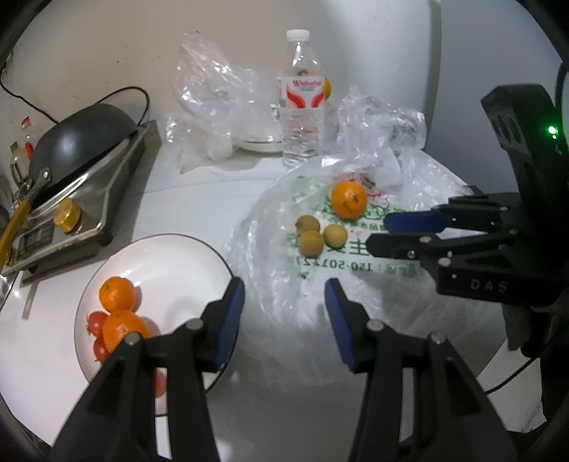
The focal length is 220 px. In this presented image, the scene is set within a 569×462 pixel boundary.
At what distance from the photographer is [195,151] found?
35.1cm

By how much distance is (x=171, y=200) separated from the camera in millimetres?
304

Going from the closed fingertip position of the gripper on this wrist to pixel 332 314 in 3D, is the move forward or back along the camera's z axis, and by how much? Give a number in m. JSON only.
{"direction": "back", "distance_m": 0.034}

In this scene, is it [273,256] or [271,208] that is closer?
[273,256]

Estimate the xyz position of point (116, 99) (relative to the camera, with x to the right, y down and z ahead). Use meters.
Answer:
(-0.447, -0.352, 0.377)

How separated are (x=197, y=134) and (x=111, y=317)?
12.01 inches

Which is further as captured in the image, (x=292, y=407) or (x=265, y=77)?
(x=265, y=77)

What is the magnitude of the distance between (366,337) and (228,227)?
214 mm

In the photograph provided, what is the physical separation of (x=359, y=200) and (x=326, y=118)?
14.2cm

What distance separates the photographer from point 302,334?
160 millimetres

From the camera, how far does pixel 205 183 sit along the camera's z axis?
33.2 cm

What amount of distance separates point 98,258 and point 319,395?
0.312 m

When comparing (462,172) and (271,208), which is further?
(462,172)

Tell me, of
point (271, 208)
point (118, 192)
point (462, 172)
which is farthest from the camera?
point (462, 172)

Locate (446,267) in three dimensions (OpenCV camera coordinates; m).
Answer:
(0.076, 0.017, 0.079)

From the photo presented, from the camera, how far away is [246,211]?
27.6 cm

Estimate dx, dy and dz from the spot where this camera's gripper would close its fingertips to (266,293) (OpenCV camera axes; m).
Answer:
(-0.012, 0.015, 0.035)

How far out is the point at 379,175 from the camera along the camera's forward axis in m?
0.255

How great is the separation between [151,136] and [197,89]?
1.055 feet

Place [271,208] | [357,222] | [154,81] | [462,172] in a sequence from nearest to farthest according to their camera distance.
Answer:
[271,208] < [357,222] < [154,81] < [462,172]

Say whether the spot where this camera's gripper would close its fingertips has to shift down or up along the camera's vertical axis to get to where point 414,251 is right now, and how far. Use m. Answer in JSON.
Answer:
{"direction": "up", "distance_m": 0.021}

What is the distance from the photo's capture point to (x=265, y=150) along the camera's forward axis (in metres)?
0.374

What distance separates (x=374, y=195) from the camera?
0.864 ft

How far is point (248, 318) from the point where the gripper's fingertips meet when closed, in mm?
49

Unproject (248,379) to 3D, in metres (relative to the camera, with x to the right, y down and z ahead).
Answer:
(-0.026, 0.113, 0.135)

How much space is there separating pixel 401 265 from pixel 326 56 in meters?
0.612

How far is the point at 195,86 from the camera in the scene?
261 millimetres
